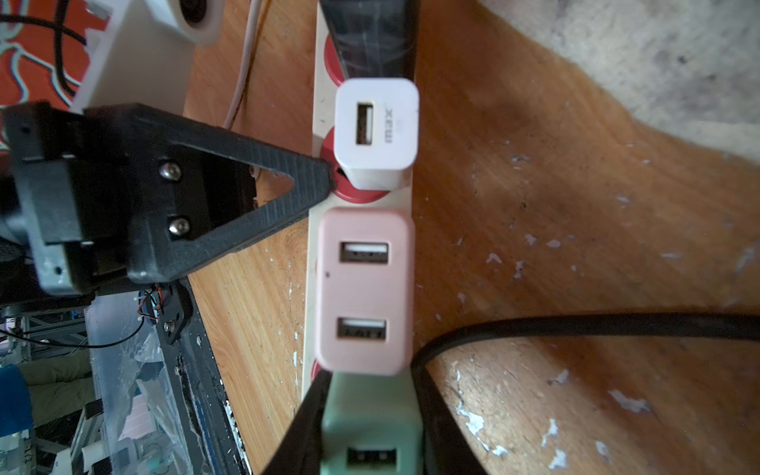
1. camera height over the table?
approximately 13 cm
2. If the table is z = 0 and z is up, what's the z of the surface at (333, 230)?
approximately 8 cm
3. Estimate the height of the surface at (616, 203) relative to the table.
approximately 0 cm
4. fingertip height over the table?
approximately 5 cm
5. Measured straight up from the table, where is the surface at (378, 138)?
approximately 7 cm
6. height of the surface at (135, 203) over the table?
approximately 10 cm
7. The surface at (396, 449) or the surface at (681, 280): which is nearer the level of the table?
the surface at (681, 280)
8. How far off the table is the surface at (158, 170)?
approximately 9 cm
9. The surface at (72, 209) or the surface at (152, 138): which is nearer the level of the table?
the surface at (152, 138)
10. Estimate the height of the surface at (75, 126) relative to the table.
approximately 11 cm
